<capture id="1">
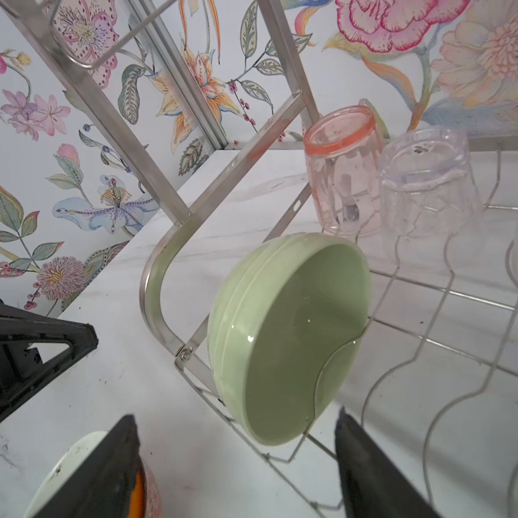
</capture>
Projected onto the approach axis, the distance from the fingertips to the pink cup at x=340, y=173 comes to 193 millimetres.
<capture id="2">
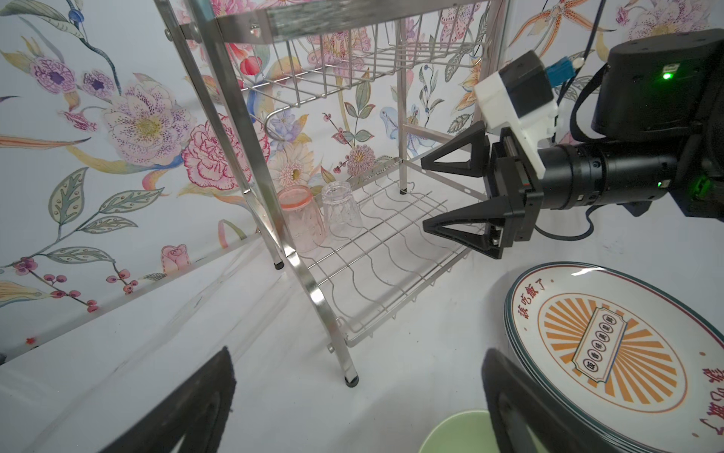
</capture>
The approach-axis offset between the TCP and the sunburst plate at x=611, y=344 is 130 millimetres.
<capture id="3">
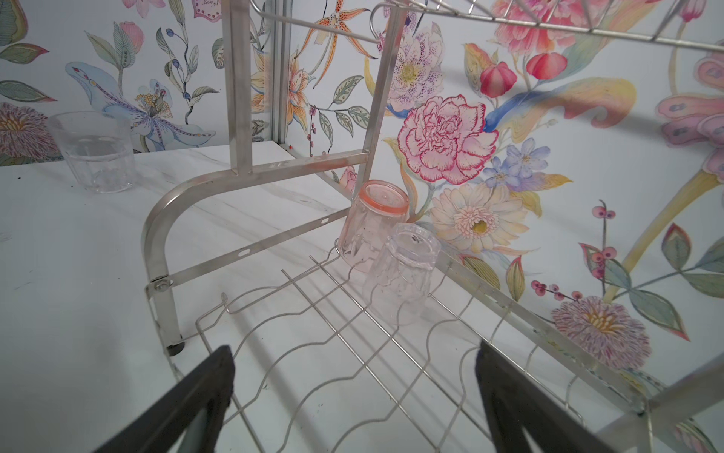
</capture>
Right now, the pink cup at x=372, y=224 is 174 millimetres from the gripper tips.
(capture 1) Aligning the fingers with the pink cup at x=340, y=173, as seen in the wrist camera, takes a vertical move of 32 millimetres up.
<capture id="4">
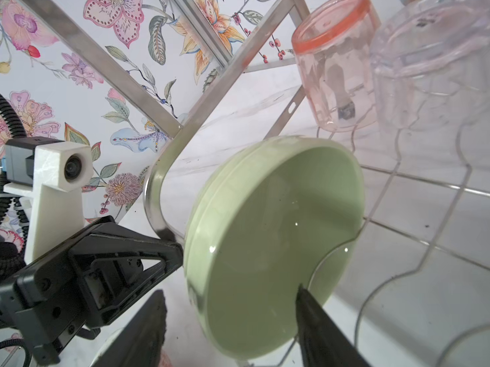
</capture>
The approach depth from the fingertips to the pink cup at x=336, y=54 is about 119 millimetres.
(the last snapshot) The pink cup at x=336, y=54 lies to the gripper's right.
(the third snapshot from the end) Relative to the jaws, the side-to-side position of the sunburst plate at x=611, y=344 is 285 millimetres to the right.
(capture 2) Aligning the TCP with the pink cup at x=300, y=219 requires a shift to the left.
